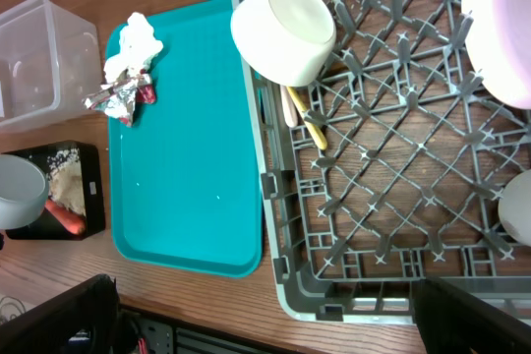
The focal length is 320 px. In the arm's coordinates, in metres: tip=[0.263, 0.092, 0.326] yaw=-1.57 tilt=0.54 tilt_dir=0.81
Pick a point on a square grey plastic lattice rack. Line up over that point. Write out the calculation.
Square grey plastic lattice rack: at (381, 203)
Where the gripper would land: (371, 188)
Gap right in the image ≈ 0.011 m
Gap up in the image ≈ -0.017 m
Image right, in the arm's axes = (cos(yaw), sin(yaw)) = (cos(-1.57), sin(-1.57)) = (0.001, -1.000)
Image up, in the arm's axes = (-sin(yaw), cos(yaw)) = (1.000, 0.001)
Move = gap right × image right + gap up × image up = 0.011 × (0.001, -1.000) + (-0.017) × (1.000, 0.001) = (-0.017, -0.011) m
New position = tip + move = (0.263, 0.092) + (-0.017, -0.011) = (0.246, 0.081) m
Distance to move = √((-0.017)² + (-0.011)²) = 0.02025 m
Lined up before the move (within 0.02 m)? 0.02025 ≥ 0.02, so no
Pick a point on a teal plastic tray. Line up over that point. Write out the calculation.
Teal plastic tray: at (186, 198)
Where the gripper would land: (371, 188)
Gap right in the image ≈ -0.289 m
Gap up in the image ≈ -0.031 m
Image right, in the arm's axes = (cos(yaw), sin(yaw)) = (cos(-1.57), sin(-1.57)) = (0.001, -1.000)
Image up, in the arm's axes = (-sin(yaw), cos(yaw)) = (1.000, 0.001)
Move = gap right × image right + gap up × image up = -0.289 × (0.001, -1.000) + (-0.031) × (1.000, 0.001) = (-0.031, 0.289) m
New position = tip + move = (0.263, 0.092) + (-0.031, 0.289) = (0.232, 0.381) m
Distance to move = √((-0.031)² + 0.289²) = 0.291 m
Lined up before the move (within 0.02 m)? 0.291 ≥ 0.02, so no
